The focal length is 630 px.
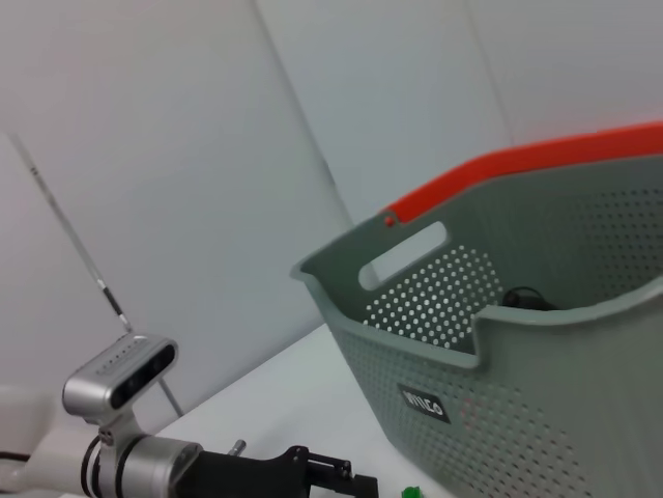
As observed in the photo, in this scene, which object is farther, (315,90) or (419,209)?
(315,90)

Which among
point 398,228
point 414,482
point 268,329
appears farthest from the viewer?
point 268,329

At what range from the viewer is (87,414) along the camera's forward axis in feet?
1.463

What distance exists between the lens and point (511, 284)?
66.6 cm

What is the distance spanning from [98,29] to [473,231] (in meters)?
0.563

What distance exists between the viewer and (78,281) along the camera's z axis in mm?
856

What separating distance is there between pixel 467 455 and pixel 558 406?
12.8 cm

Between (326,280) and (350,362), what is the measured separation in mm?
82

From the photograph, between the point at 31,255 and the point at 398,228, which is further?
the point at 31,255

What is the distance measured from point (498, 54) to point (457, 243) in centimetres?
18.8

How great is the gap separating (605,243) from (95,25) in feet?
2.245

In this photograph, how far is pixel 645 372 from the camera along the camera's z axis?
27.7 cm

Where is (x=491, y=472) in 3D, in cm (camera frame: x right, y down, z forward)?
(9.9, 14.2, 40.7)

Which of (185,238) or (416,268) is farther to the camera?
(185,238)

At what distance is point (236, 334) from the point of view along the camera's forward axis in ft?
3.121

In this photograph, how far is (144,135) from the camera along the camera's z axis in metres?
0.874

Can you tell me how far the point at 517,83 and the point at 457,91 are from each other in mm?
85

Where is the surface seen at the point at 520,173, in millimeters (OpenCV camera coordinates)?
(176, -75, 608)

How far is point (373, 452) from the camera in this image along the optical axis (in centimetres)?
60.5

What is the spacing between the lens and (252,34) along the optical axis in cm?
92.4

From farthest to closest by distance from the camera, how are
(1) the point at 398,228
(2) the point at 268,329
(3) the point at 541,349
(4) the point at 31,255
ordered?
(2) the point at 268,329, (4) the point at 31,255, (1) the point at 398,228, (3) the point at 541,349

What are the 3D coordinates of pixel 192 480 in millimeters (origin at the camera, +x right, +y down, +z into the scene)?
(-109, 172, 474)

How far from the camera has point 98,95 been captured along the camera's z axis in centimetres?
84.5
